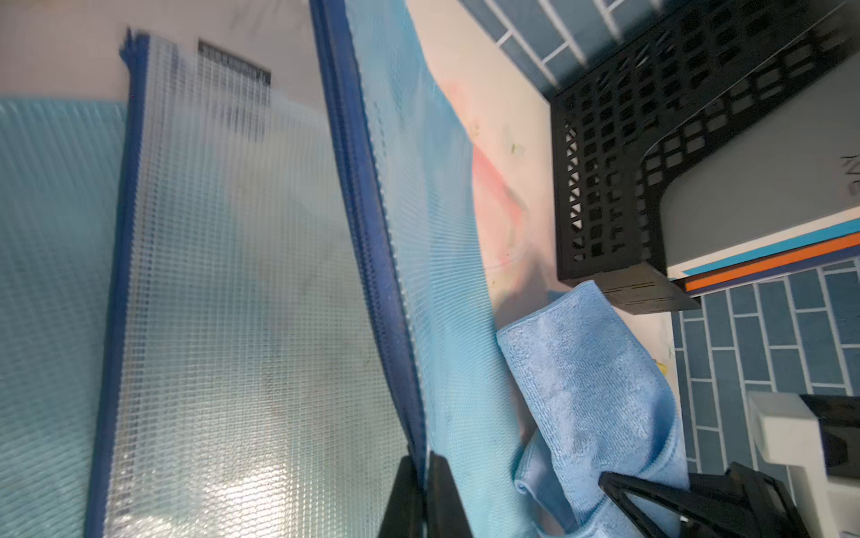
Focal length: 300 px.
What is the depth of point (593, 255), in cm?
34.4
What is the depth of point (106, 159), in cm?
13.0
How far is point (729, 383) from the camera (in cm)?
60.7
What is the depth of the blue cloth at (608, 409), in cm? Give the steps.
Actual span ≈ 10.8 cm
Endpoints: (535, 419), (674, 400)
Span in pixels = sqrt((674 - 535)^2 + (419 - 400)^2) = 140 px
Depth = focal length * actual span / span in pixels = 300 * 10.8 / 140 = 23.1 cm
